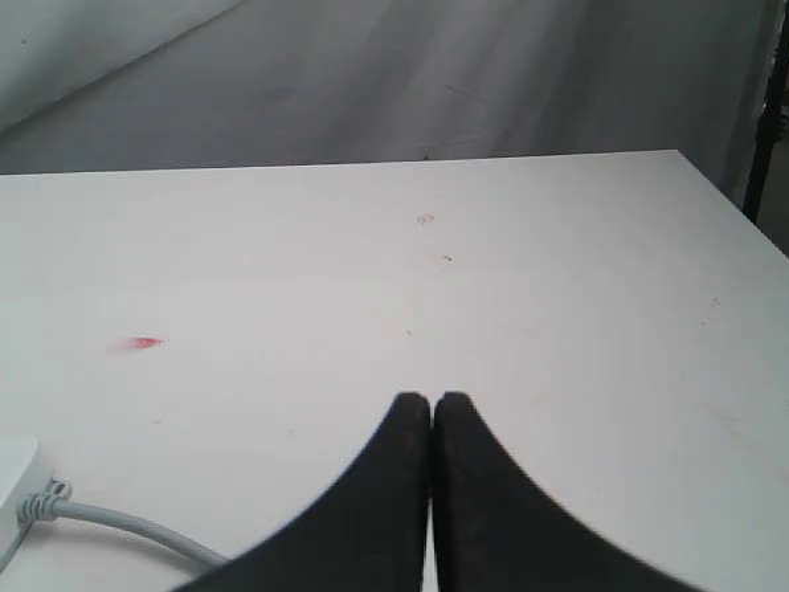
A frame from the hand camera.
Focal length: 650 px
1. how much further forward from the jaw tips to the power strip located at (24,469)
No need to be exact.
Around 16 cm to go.
2. How far should you strafe to line up with the power strip located at (24,469)? No need to be exact.
Maybe 18 cm to the left.
